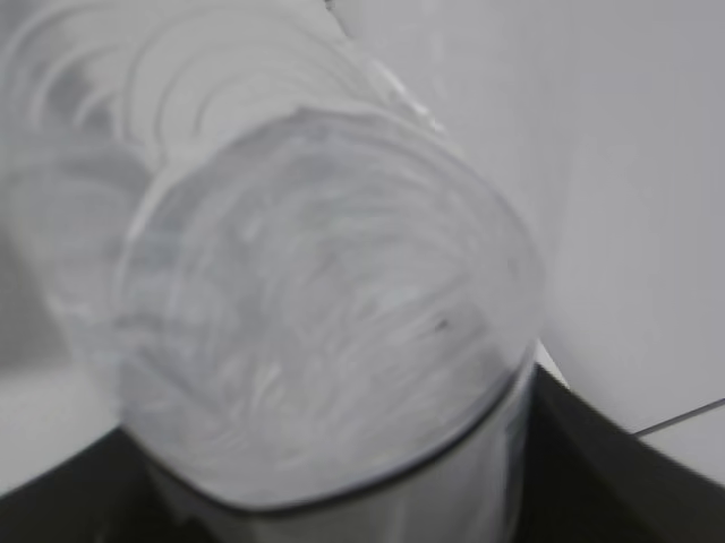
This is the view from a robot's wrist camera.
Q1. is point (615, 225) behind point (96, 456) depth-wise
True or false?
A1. true

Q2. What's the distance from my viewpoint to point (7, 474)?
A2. 166 mm

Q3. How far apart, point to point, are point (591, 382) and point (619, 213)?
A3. 122 mm

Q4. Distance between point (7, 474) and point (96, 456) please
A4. 122 mm

